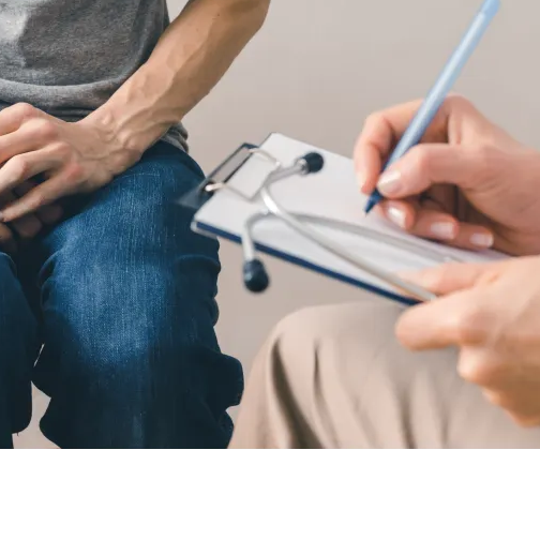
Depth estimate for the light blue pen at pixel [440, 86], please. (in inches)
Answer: 39 inches
